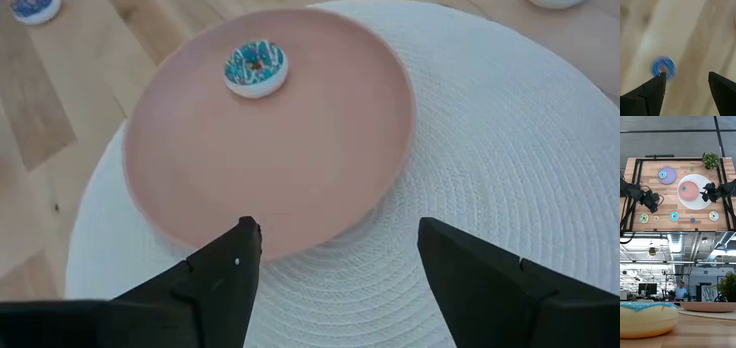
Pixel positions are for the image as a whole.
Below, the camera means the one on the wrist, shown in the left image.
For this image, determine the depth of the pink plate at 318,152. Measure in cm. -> 22.2
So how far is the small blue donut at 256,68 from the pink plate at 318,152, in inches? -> 3.1
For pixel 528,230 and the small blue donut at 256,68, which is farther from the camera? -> small blue donut at 256,68
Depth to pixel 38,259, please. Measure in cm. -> 22.5
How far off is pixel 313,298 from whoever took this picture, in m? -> 0.188
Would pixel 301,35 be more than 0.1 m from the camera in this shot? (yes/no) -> yes
